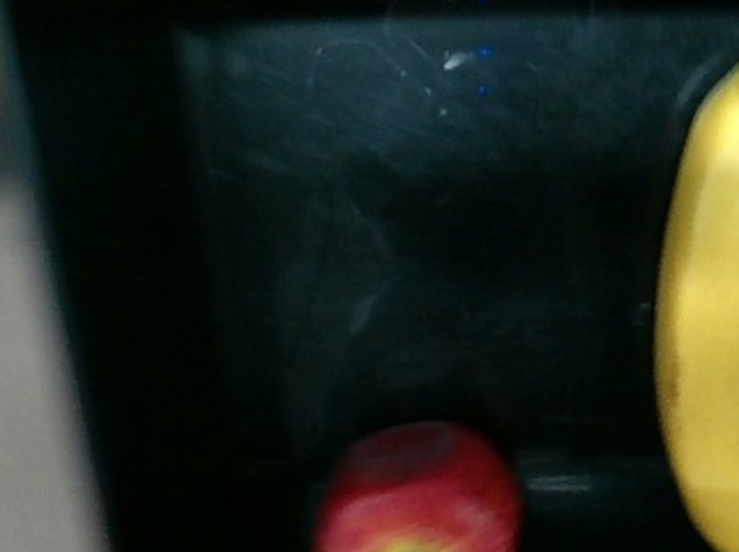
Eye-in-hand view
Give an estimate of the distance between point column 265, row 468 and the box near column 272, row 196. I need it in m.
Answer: 0.103 m
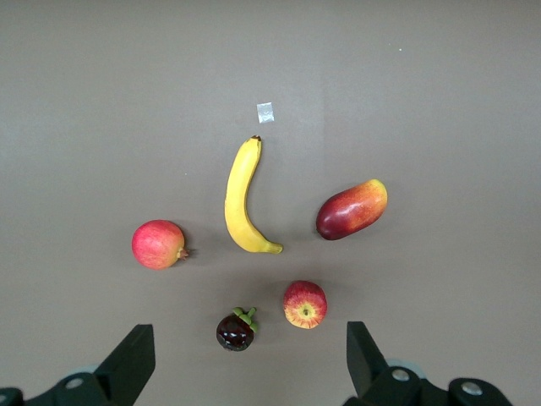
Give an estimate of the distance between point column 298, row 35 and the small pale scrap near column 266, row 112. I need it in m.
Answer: 0.126 m
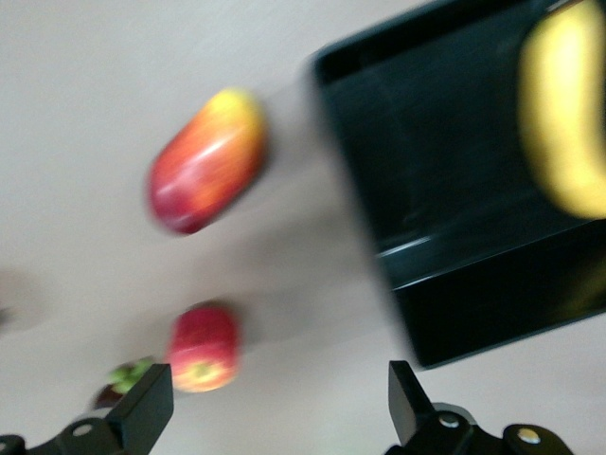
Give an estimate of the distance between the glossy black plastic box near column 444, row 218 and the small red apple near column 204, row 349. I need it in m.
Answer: 0.241 m
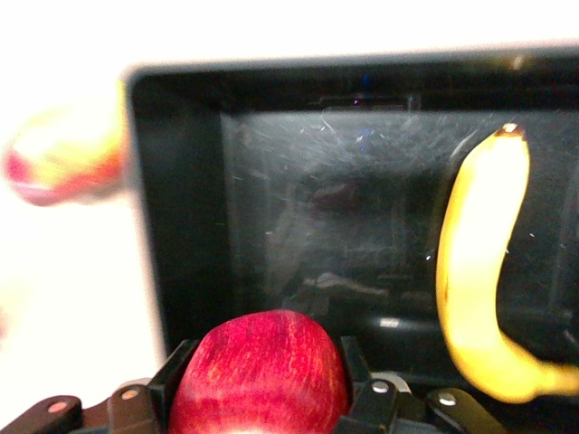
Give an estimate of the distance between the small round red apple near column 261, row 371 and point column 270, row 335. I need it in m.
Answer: 0.020 m
